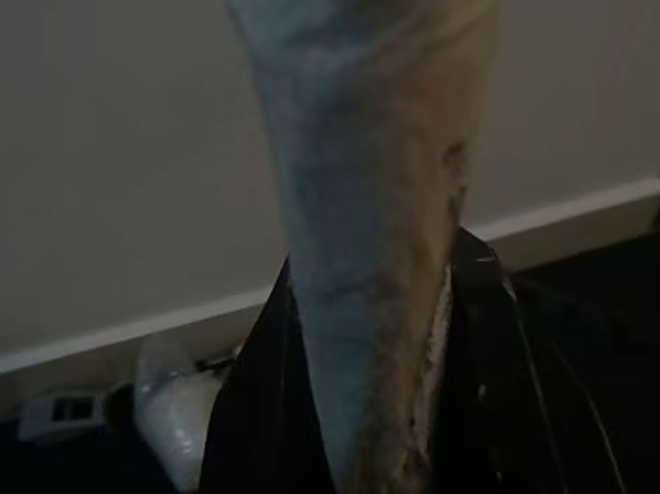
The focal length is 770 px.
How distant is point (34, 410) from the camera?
75.4 cm

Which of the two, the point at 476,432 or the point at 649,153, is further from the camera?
the point at 649,153

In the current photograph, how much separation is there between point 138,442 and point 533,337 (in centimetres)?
73.4

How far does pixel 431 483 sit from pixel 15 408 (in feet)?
2.542

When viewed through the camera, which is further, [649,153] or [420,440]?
[649,153]

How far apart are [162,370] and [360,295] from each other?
0.727 metres

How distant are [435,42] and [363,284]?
0.019 meters

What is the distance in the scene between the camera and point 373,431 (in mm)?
65

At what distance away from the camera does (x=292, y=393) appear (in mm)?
71

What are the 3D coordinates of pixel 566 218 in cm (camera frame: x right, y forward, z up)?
(26.1, 84.9, 3.2)

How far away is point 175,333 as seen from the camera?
75.9cm

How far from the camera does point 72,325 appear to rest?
718 mm

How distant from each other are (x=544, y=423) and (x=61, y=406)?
759 millimetres

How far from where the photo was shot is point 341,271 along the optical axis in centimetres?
5.8

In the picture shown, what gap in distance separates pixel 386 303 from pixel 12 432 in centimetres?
79.0

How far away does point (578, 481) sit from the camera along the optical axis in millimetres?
63

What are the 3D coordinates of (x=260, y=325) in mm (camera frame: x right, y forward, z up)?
(-7, 79, -8)

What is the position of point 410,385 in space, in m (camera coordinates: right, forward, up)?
(0.007, 0.064, -0.011)

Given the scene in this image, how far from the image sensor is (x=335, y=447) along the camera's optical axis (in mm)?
67

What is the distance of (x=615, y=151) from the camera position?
801 millimetres
